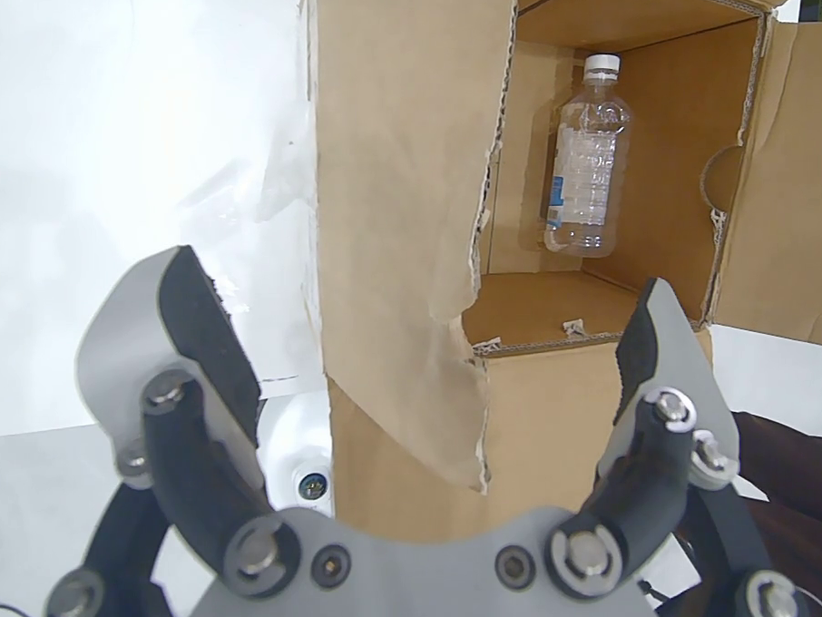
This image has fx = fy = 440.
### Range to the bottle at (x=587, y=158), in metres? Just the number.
0.391

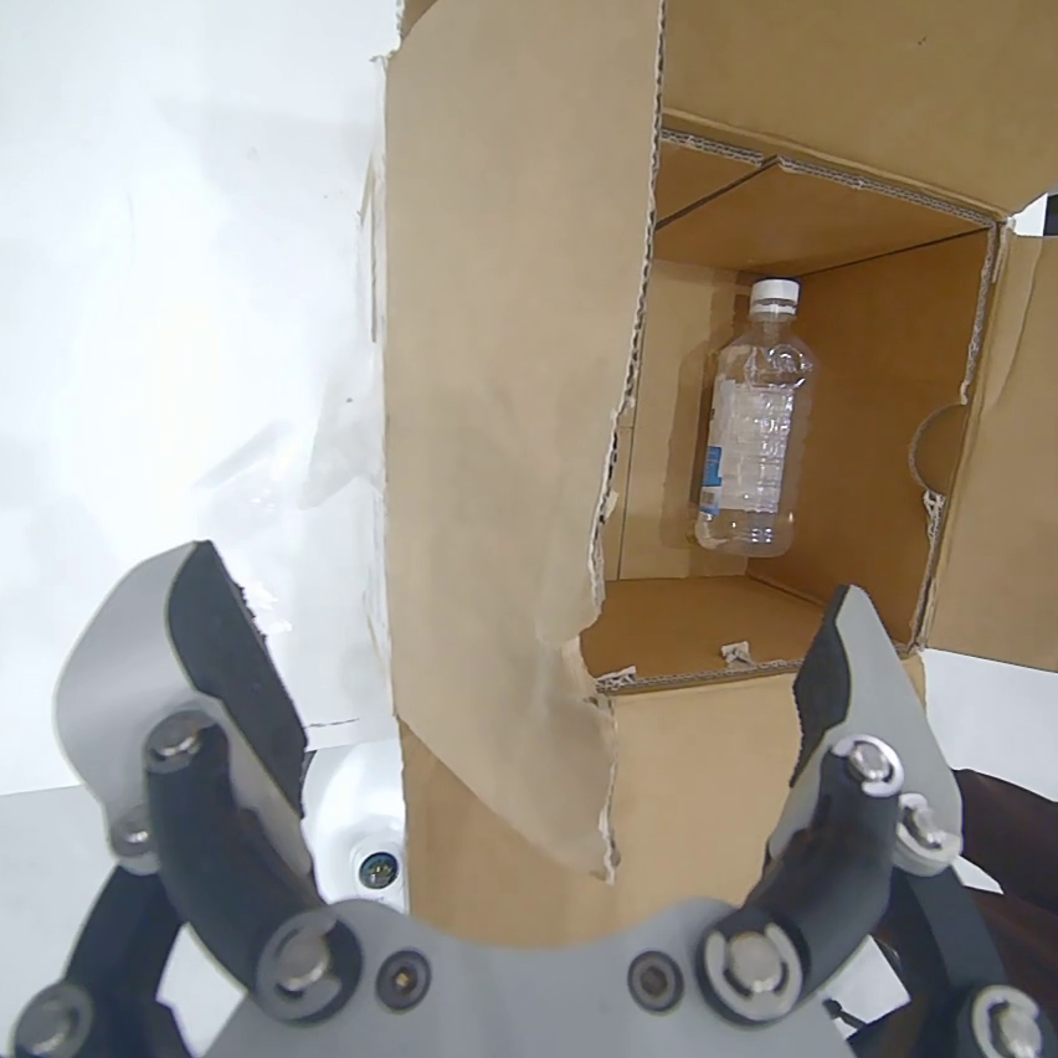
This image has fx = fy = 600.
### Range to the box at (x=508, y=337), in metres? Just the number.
0.145

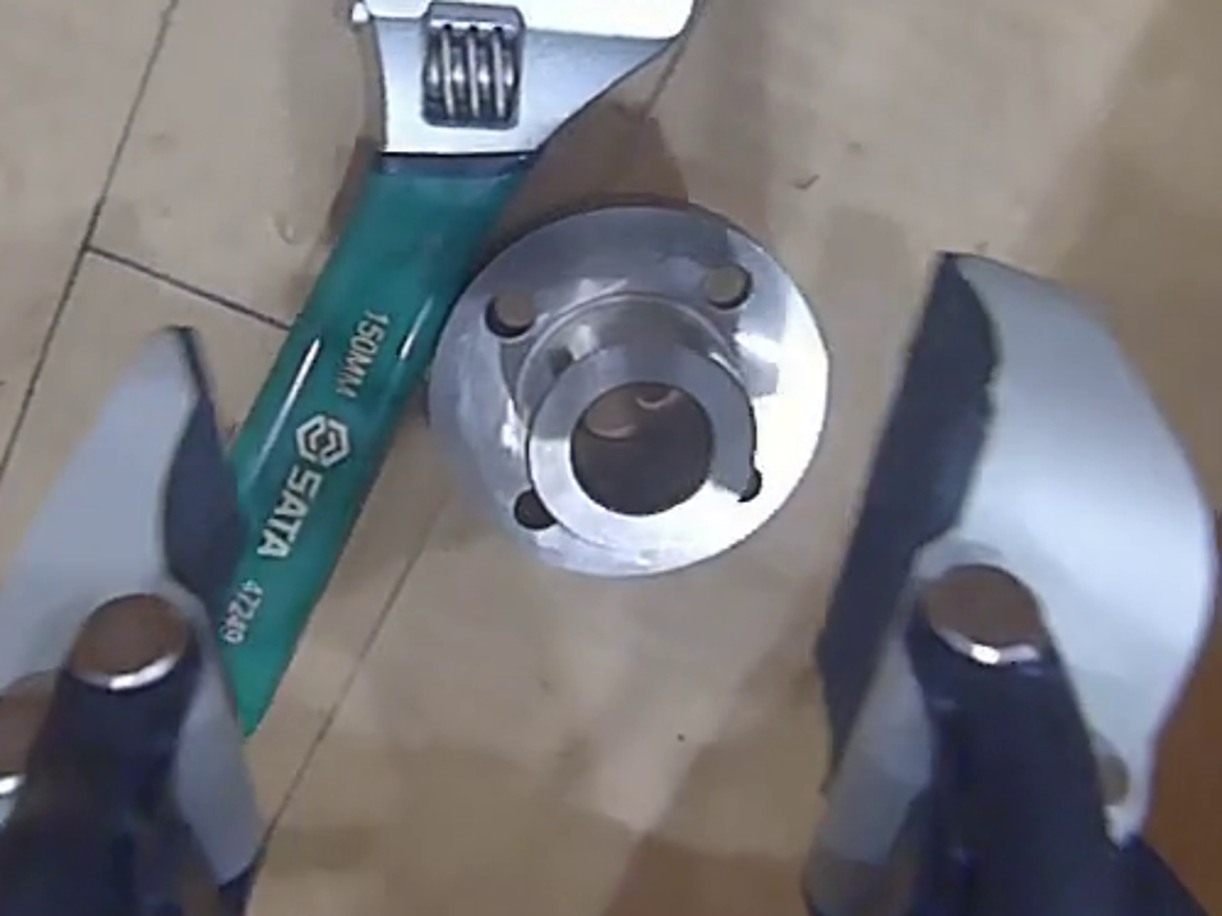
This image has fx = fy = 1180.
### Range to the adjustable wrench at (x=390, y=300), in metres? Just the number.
0.156

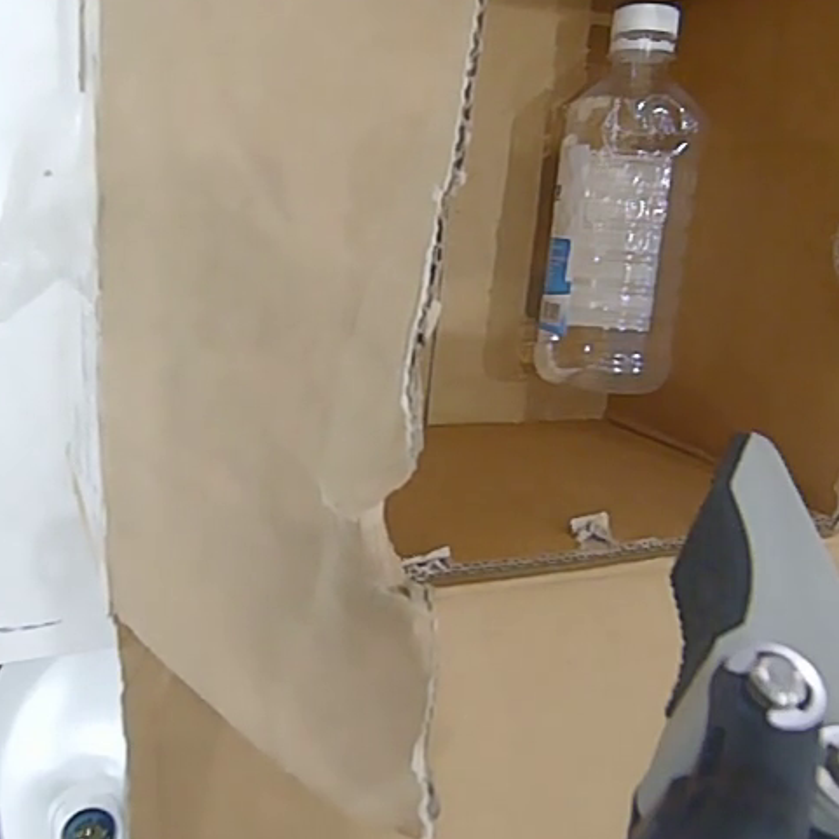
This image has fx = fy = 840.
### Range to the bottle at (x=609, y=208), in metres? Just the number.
0.392

